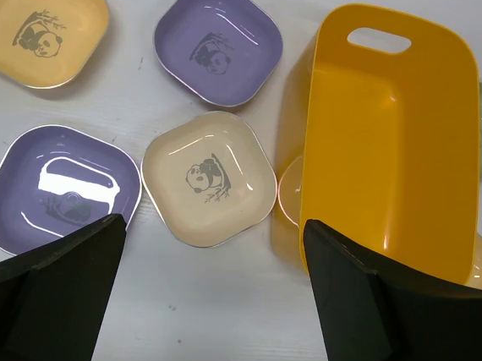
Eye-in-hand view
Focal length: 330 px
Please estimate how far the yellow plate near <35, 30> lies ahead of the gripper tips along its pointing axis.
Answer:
about 300 millimetres
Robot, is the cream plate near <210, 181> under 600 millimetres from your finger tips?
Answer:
yes
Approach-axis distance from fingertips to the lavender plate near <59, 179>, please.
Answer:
about 161 millimetres
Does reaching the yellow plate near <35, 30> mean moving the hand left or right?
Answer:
left
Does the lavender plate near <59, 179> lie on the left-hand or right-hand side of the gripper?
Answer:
left
